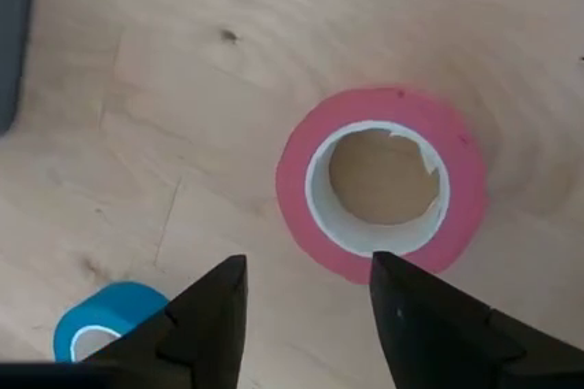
Would pushing the pinkish red tape roll near column 381, row 181 toward the blue tape roll near column 104, row 321 send it rightward in this image?

no

Suppose the planner flips the frame vertically. Which side, left or right, holds the blue tape roll near column 104, row 321?

left

